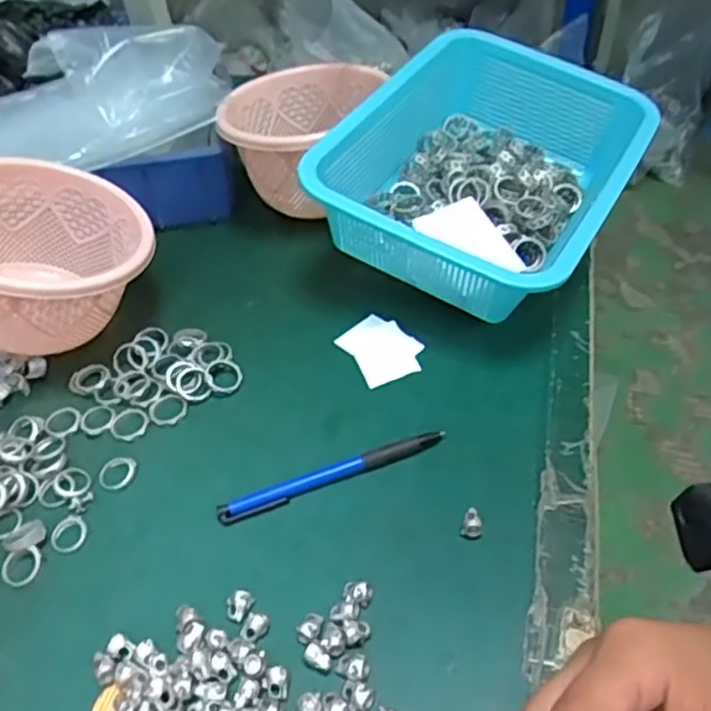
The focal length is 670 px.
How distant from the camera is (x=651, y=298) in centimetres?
161.7

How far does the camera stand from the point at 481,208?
0.497 m

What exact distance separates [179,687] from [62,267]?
353 mm

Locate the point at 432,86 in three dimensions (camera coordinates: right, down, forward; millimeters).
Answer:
(69, -240, 597)

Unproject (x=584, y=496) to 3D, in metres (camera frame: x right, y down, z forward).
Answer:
(0.128, 0.079, 0.374)

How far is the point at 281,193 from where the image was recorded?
1.807 feet

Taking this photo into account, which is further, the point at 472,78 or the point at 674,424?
the point at 674,424

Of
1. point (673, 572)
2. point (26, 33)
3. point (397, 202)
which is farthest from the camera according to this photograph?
point (673, 572)

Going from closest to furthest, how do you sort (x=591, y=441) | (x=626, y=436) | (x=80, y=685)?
(x=80, y=685) → (x=591, y=441) → (x=626, y=436)

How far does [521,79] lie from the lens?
1.904ft

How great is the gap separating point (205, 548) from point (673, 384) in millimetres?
1249

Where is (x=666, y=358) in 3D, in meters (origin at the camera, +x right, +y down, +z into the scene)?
(0.665, 0.006, 1.431)

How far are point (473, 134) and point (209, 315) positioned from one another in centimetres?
29.1

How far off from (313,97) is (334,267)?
184 mm

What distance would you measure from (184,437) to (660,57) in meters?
2.039

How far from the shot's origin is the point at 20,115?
0.549 m

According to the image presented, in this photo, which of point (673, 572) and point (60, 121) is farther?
point (673, 572)

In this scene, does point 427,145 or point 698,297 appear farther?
point 698,297

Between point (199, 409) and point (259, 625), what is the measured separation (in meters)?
0.158

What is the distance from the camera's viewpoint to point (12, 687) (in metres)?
0.327

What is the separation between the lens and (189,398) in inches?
17.53

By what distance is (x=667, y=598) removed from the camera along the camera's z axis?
3.601 feet

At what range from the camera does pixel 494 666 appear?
31.8cm
